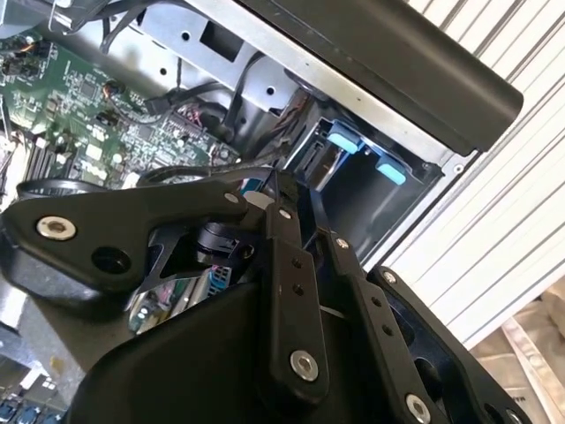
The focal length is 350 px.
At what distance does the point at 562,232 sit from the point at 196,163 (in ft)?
1.286

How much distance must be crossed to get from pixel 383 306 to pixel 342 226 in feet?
0.558

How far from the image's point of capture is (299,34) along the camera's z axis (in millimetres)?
148

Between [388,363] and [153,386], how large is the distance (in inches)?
1.79

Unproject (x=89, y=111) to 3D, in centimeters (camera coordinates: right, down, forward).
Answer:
(-17.4, -9.0, 31.5)

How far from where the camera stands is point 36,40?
11.31 inches

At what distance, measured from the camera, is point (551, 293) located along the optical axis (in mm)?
676

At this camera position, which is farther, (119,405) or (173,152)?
(173,152)

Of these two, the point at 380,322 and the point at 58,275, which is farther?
the point at 380,322

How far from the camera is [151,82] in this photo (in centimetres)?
31.3

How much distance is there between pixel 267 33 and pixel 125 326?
0.129 meters

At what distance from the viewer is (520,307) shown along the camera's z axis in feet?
1.394

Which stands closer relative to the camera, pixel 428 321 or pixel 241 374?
pixel 241 374

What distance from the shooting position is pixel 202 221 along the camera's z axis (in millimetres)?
99

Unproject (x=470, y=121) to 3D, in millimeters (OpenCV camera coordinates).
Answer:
(87, -41, 159)

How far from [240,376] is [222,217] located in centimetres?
4.9

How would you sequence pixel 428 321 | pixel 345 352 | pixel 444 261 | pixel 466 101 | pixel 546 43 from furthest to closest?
1. pixel 444 261
2. pixel 546 43
3. pixel 466 101
4. pixel 428 321
5. pixel 345 352

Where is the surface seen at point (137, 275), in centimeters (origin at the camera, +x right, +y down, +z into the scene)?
(-2.8, 1.3, 6.8)

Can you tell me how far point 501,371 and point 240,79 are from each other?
64.6 cm

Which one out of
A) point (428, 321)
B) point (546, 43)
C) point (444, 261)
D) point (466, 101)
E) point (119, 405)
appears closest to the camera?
point (119, 405)

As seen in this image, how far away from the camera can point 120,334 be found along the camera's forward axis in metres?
0.066

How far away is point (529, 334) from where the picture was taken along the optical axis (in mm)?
649

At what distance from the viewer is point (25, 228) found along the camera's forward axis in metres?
0.064
